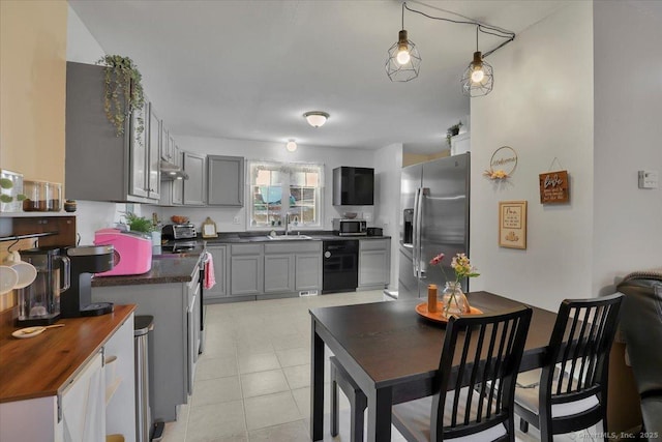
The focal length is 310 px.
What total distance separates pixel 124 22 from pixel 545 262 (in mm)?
3034

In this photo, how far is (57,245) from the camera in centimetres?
147

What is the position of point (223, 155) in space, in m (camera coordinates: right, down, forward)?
(-1.66, -1.01, 4.84)

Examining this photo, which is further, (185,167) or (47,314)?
(185,167)

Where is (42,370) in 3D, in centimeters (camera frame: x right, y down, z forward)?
(-88, 46, 96)

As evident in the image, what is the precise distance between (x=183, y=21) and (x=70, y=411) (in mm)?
2105

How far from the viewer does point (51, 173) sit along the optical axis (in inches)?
66.5

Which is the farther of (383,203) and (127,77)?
(383,203)

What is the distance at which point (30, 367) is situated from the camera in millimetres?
970

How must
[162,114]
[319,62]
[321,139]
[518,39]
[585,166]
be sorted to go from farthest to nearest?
[321,139] → [162,114] → [319,62] → [518,39] → [585,166]

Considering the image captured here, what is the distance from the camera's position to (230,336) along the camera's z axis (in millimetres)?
3287

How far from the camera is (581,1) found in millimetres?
1719

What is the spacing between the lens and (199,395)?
7.39 ft

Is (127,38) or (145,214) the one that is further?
(145,214)

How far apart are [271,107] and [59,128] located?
2062 mm

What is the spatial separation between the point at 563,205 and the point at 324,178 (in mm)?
4087

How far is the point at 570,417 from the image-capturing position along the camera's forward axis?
1340mm

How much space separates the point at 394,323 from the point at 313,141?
4.06 meters

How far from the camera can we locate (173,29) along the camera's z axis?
205 centimetres

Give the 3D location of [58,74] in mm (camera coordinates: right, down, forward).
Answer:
(-1510, -814, 1725)

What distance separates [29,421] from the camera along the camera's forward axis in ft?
2.76

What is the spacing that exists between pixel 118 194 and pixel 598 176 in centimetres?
277

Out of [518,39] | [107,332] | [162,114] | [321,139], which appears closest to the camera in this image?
[107,332]
